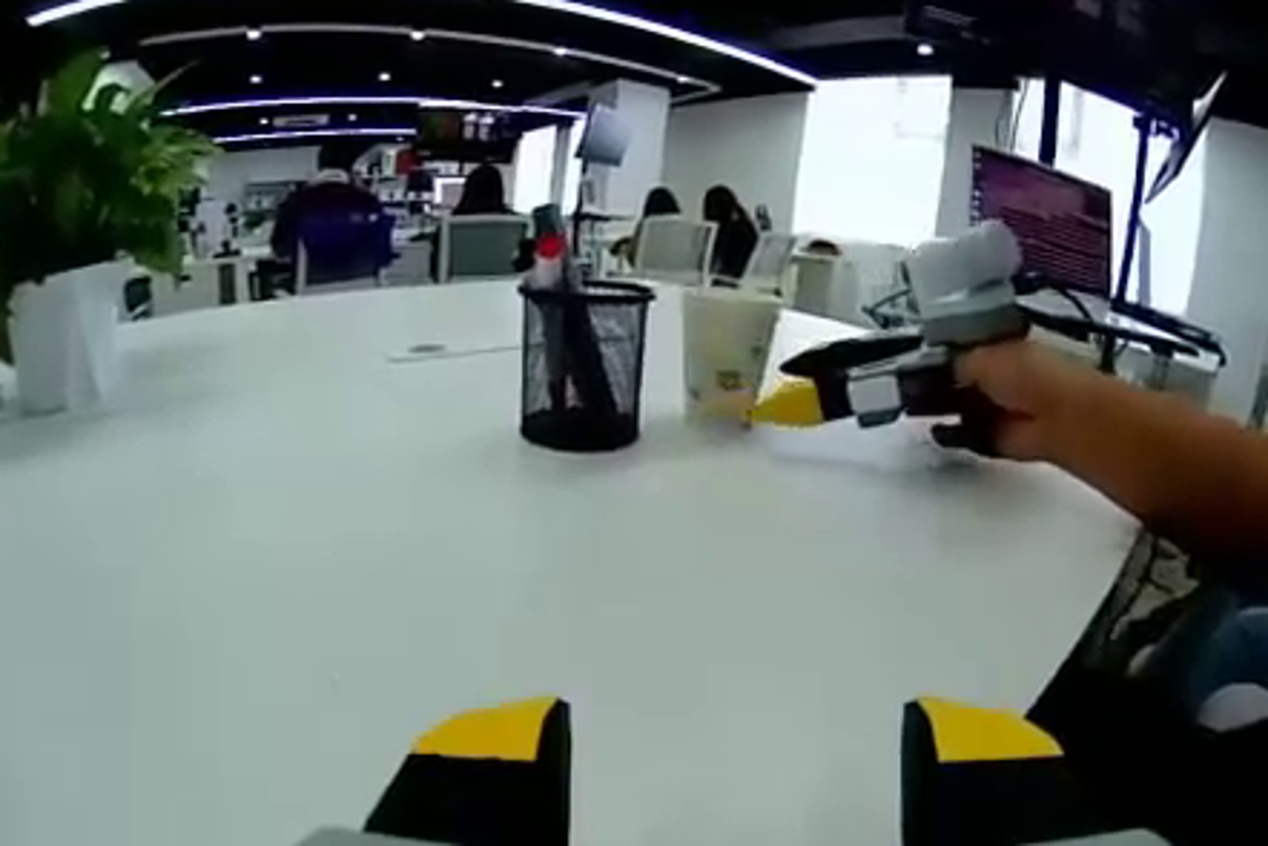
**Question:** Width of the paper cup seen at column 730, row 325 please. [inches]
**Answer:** Around 2.2 in, I'd say.

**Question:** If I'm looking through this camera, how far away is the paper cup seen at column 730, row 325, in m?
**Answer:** Maybe 0.411 m.

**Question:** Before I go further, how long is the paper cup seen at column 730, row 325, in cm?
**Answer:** It's about 9.3 cm long.

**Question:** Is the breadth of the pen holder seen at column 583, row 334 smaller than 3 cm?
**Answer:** no

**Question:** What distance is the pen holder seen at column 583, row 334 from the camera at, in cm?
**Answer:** The pen holder seen at column 583, row 334 sits about 35.3 cm away.

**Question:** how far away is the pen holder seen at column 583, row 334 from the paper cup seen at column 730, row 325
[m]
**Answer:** 0.107 m or so.

